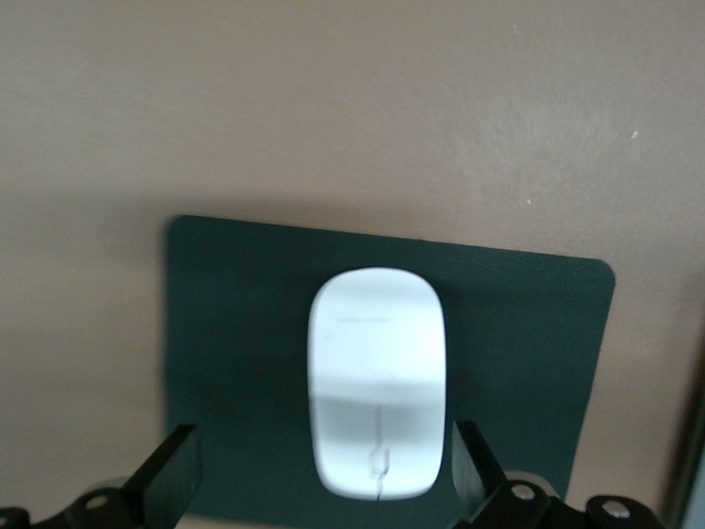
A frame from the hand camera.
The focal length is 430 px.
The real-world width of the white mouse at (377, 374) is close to 60 millimetres.
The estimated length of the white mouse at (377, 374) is 110 millimetres.
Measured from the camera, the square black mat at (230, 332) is 204 millimetres away.
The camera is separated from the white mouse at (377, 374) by 182 millimetres.
